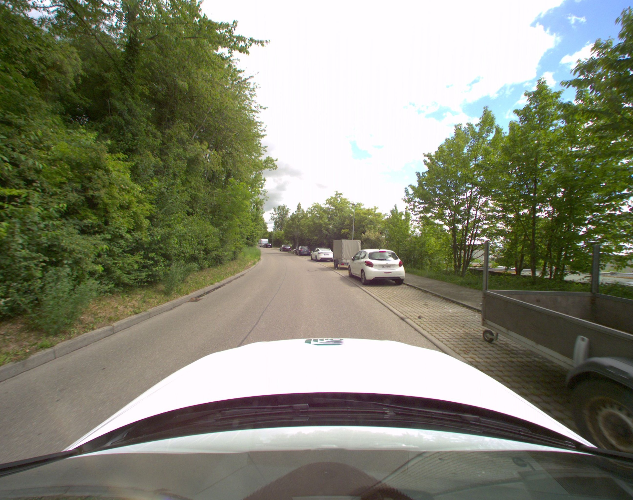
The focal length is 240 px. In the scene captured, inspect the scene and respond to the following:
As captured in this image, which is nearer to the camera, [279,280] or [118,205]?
[118,205]

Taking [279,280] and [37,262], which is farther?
[279,280]

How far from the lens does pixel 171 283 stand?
7258 millimetres

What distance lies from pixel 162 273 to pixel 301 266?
42.8ft

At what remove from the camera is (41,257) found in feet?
12.2

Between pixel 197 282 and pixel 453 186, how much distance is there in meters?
11.9

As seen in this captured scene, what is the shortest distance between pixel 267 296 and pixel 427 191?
27.7ft

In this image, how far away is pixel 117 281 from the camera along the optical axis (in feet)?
18.2

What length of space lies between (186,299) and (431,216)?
13220 millimetres

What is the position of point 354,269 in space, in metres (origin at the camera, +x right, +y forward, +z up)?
(1.61, 11.24, -0.96)

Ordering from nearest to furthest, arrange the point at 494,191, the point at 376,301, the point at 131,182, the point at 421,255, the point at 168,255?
the point at 131,182, the point at 376,301, the point at 168,255, the point at 494,191, the point at 421,255

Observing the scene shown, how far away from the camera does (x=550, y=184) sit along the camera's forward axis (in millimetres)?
6881

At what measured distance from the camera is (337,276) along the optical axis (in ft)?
42.9

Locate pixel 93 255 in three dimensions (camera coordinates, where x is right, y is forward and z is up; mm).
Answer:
(-4307, 4480, -131)

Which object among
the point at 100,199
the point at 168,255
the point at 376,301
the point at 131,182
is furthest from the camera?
the point at 168,255

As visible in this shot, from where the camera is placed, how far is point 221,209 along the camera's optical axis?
1518 centimetres

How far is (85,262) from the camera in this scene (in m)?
4.56

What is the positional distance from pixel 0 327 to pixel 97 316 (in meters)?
1.19

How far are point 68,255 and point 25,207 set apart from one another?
925mm

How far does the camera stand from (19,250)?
3647 millimetres

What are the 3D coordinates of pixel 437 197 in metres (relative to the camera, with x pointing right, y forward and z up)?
(5.74, 11.65, 2.46)

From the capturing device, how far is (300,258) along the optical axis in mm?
30668

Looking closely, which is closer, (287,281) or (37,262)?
(37,262)
